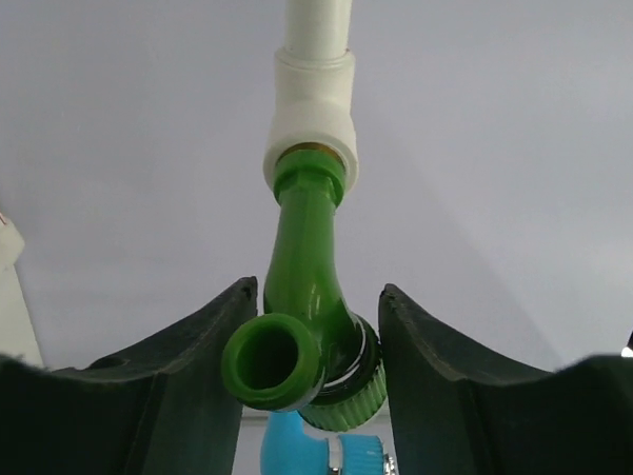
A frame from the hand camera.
- Next: the blue faucet or the spot at <356, 202>, which is closer to the camera? Use a full sentence. (Use "skip" if it's out of view.)
- In this photo, of the blue faucet and the spot at <356, 202>, the one closer to the camera is the blue faucet.
